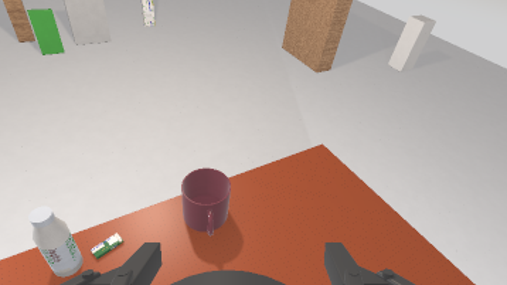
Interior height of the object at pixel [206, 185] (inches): 3.4
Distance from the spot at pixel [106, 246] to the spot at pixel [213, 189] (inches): 9.3
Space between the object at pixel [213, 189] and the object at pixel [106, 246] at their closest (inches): 4.8
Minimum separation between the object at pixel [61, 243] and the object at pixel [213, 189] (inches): 7.7
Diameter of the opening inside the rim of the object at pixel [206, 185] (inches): 3.7
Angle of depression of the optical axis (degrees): 40
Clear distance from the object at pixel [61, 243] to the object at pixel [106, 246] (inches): 0.6
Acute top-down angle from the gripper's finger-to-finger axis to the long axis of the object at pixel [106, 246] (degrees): 49
